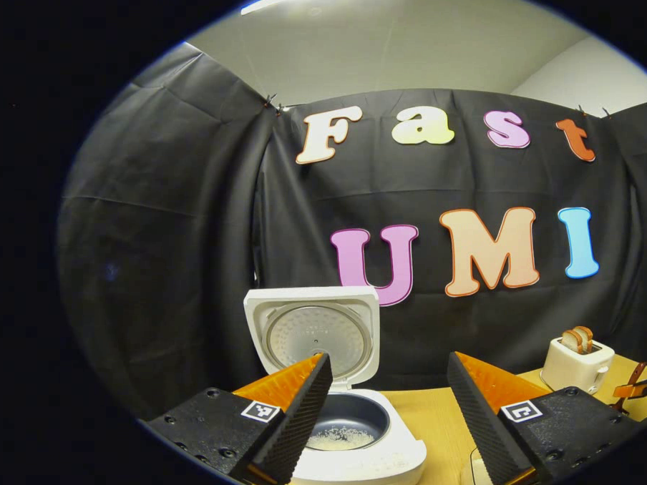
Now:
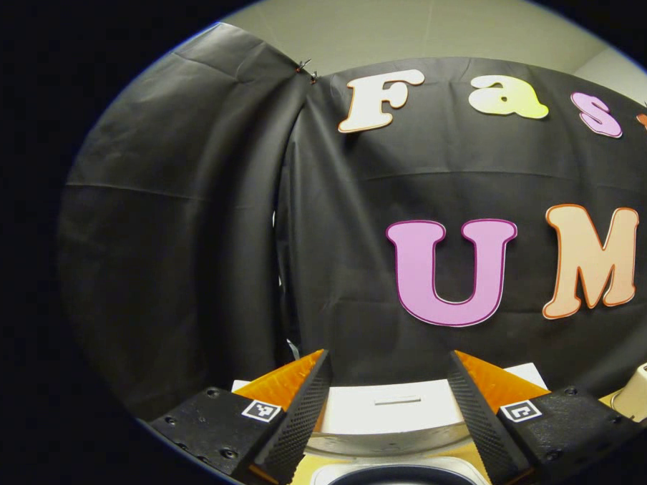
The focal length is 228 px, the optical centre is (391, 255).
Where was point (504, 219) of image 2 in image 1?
[409, 224]
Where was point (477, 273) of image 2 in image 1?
[393, 264]
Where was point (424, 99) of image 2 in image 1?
[359, 134]
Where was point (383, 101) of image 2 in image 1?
[329, 137]
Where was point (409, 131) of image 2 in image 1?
[346, 162]
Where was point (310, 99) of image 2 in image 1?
[276, 131]
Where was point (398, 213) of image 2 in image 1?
[338, 224]
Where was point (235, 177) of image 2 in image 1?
[223, 200]
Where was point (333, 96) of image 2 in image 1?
[293, 131]
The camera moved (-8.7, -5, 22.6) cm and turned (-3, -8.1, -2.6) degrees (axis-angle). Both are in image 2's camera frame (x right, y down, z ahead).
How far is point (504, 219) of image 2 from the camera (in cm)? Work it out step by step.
In image 1: (409, 224)
Lens distortion: too large to triangulate
Depth by eye ~ 45.9 cm
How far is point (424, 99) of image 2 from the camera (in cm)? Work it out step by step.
In image 1: (359, 134)
Lens distortion: too large to triangulate
Depth by eye ~ 52.0 cm
